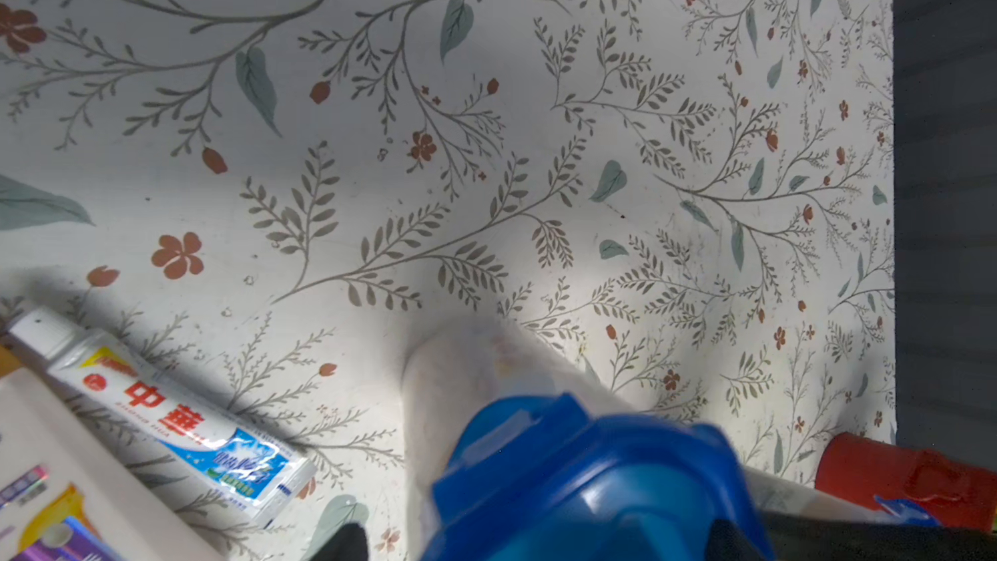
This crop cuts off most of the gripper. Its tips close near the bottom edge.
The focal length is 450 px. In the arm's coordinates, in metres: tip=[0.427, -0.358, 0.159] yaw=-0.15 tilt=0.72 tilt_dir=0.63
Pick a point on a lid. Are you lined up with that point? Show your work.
Lid: at (40, 329)
Spot straight below the gripper: (375, 408)
Offset right in the image ≈ -0.107 m
Offset up in the image ≈ 0.039 m
Image right, in the arm's axes = (cos(yaw), sin(yaw)) = (cos(-0.15), sin(-0.15)) = (0.989, -0.149)
Image up, in the arm's axes = (-sin(yaw), cos(yaw)) = (0.149, 0.989)
Move = offset right × image right + offset up × image up = -0.107 × (0.989, -0.149) + 0.039 × (0.149, 0.989) = (-0.100, 0.055) m
Target = tip + move = (0.427, -0.358) + (-0.100, 0.055) = (0.327, -0.303) m
Distance to move = √((-0.100)² + 0.055²) = 0.114 m
Lined up (within 0.02 m)? 0.114 ≥ 0.02, so no
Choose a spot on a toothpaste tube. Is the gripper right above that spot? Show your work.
Toothpaste tube: at (249, 465)
Spot straight below the gripper: (375, 408)
Offset right in the image ≈ -0.051 m
Offset up in the image ≈ -0.014 m
Image right, in the arm's axes = (cos(yaw), sin(yaw)) = (cos(-0.15), sin(-0.15)) = (0.989, -0.149)
Image up, in the arm's axes = (-sin(yaw), cos(yaw)) = (0.149, 0.989)
Move = offset right × image right + offset up × image up = -0.051 × (0.989, -0.149) + (-0.014) × (0.149, 0.989) = (-0.053, -0.006) m
Target = tip + move = (0.427, -0.358) + (-0.053, -0.006) = (0.374, -0.364) m
Distance to move = √((-0.053)² + (-0.006)²) = 0.053 m
Lined up (within 0.02 m)? 0.053 ≥ 0.02, so no
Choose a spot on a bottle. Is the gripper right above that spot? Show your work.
Bottle: at (9, 479)
Spot straight below the gripper: (375, 408)
Offset right in the image ≈ -0.112 m
Offset up in the image ≈ -0.002 m
Image right, in the arm's axes = (cos(yaw), sin(yaw)) = (cos(-0.15), sin(-0.15)) = (0.989, -0.149)
Image up, in the arm's axes = (-sin(yaw), cos(yaw)) = (0.149, 0.989)
Move = offset right × image right + offset up × image up = -0.112 × (0.989, -0.149) + (-0.002) × (0.149, 0.989) = (-0.111, 0.015) m
Target = tip + move = (0.427, -0.358) + (-0.111, 0.015) = (0.316, -0.343) m
Distance to move = √((-0.111)² + 0.015²) = 0.112 m
Lined up (within 0.02 m)? 0.112 ≥ 0.02, so no
